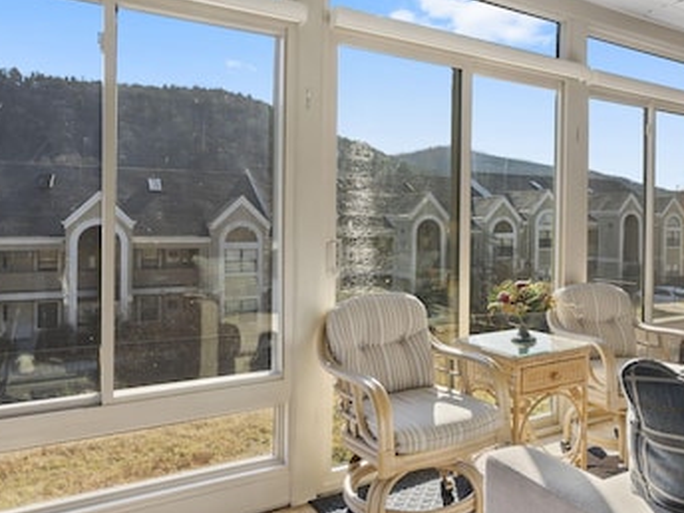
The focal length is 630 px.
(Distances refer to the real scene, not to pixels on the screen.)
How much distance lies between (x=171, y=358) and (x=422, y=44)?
6.05 feet

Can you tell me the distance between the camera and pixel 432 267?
10.7ft

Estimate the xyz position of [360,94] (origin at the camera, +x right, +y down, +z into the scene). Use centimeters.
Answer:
(10, -78, 302)

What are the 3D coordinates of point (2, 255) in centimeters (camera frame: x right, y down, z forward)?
(-116, -1, 245)

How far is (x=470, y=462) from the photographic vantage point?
2.68 metres

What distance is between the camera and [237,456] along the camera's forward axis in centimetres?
289

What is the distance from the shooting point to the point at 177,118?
269cm

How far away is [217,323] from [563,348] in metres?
1.53

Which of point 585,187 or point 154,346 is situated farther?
point 585,187

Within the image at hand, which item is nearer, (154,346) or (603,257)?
(154,346)

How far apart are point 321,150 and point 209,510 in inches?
61.9

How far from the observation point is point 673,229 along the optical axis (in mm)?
4089

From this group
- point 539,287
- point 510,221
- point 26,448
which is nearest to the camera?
point 26,448

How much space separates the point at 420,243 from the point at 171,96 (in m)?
1.34

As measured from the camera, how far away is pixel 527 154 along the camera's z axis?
3.49 meters

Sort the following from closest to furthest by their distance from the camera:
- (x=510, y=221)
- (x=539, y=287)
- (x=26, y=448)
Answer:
(x=26, y=448)
(x=539, y=287)
(x=510, y=221)

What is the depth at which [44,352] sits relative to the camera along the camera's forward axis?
2.52 metres

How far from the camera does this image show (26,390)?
250cm

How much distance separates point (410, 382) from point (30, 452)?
1456 millimetres

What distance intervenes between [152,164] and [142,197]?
0.14 meters

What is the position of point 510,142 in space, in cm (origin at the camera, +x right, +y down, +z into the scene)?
(95, -65, 344)

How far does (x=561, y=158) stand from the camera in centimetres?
355

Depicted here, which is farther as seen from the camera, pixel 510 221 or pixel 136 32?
pixel 510 221
